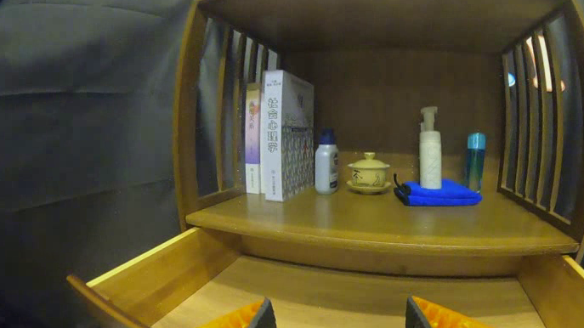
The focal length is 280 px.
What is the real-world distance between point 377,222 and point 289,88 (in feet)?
0.957

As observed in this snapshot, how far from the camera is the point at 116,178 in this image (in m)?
0.792

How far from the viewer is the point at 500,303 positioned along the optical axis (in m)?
0.236

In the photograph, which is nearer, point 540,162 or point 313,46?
point 540,162

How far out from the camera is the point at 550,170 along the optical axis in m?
0.265

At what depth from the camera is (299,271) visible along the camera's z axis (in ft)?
1.306

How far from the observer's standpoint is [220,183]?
464mm

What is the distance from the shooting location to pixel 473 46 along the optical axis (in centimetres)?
44.0

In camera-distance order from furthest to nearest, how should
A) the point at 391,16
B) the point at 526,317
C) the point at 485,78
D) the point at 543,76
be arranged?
the point at 485,78
the point at 391,16
the point at 543,76
the point at 526,317

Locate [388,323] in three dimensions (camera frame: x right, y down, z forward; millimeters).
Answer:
(102, 207, 251)

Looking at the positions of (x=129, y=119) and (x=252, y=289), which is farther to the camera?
(x=129, y=119)

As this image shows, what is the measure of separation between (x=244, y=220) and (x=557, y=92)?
0.487m

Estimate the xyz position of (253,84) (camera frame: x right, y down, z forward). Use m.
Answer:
(-0.077, -0.174, 0.512)

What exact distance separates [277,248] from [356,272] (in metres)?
0.136

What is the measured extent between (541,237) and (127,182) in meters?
1.046

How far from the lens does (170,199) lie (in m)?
0.952

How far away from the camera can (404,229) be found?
0.983 feet

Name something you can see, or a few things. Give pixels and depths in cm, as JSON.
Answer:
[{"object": "open drawer", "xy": [340, 302], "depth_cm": 30.8}, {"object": "cabinet", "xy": [382, 13], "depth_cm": 38.3}]
